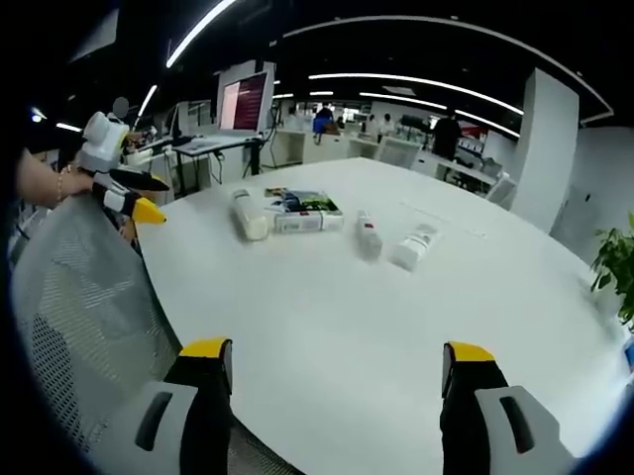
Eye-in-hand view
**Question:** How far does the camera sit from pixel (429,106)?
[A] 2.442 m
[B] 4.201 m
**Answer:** [B] 4.201 m

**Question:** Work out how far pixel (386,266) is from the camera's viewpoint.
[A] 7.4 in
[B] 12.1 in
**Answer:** [B] 12.1 in

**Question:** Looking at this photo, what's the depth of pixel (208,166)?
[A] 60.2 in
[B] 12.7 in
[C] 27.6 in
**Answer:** [A] 60.2 in

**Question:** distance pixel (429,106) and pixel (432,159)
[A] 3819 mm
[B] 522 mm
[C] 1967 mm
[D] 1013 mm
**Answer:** [A] 3819 mm

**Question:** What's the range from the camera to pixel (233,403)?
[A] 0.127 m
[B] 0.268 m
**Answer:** [A] 0.127 m

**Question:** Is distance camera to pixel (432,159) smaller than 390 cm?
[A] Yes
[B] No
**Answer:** [A] Yes

